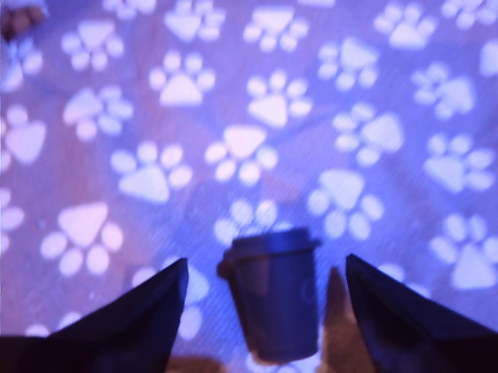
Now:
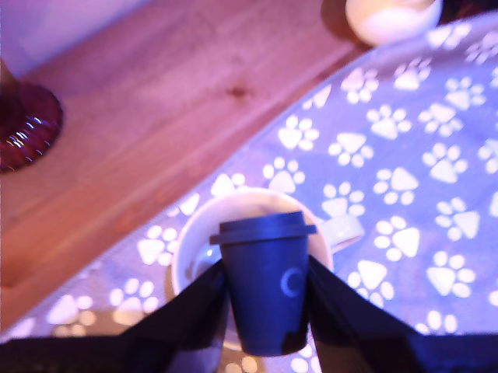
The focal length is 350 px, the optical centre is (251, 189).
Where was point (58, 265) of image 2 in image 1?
out of view
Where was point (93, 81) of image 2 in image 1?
out of view
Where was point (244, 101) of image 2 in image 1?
out of view
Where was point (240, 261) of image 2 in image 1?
moved
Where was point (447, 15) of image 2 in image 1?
out of view
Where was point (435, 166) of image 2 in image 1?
out of view
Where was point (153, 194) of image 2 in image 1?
out of view
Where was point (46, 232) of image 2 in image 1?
out of view
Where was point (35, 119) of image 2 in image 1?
out of view
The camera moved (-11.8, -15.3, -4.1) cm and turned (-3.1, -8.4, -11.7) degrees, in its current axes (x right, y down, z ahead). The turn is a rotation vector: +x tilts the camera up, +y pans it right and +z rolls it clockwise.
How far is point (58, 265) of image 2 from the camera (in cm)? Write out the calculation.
In image 1: out of view, so can't triangulate
Depth by eye ≈ 24.3 cm
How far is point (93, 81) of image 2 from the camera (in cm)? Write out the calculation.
In image 1: out of view, so can't triangulate
Depth by eye ≈ 29.4 cm
